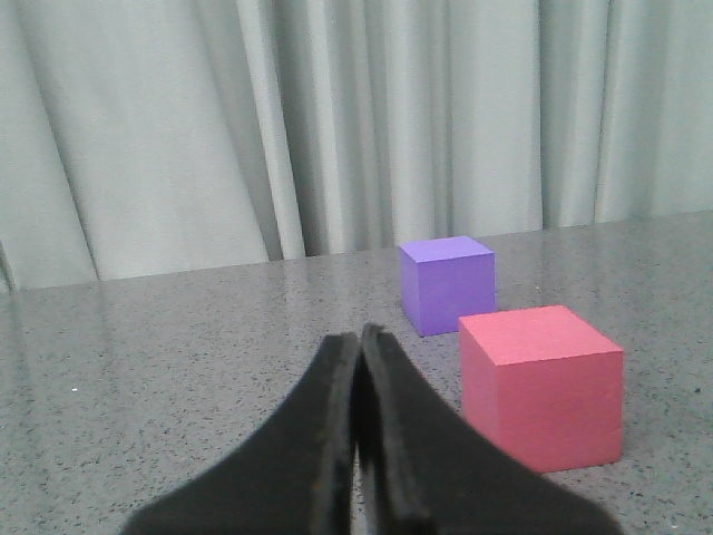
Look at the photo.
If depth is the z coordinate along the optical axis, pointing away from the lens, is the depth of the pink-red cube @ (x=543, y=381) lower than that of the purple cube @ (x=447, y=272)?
Yes.
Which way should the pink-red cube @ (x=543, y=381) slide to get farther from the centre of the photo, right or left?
Right.
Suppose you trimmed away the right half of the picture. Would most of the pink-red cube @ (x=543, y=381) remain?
No.
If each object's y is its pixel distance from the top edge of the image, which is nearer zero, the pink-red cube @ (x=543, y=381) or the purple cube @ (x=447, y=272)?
The purple cube.
